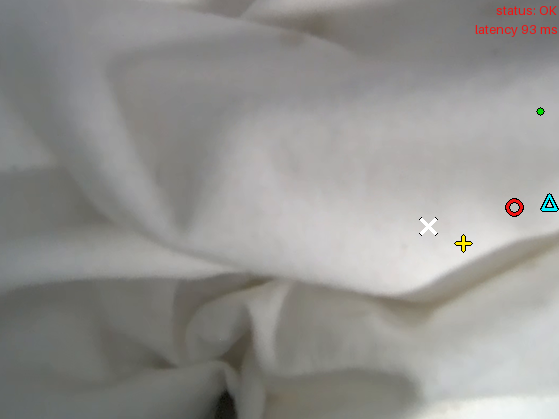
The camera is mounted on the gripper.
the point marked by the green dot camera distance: 57 mm.
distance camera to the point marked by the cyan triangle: 56 mm.
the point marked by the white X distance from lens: 58 mm.
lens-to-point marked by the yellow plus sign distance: 58 mm.
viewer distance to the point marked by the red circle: 57 mm.
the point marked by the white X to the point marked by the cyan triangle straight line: 17 mm.
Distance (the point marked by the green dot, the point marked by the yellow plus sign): 21 mm.
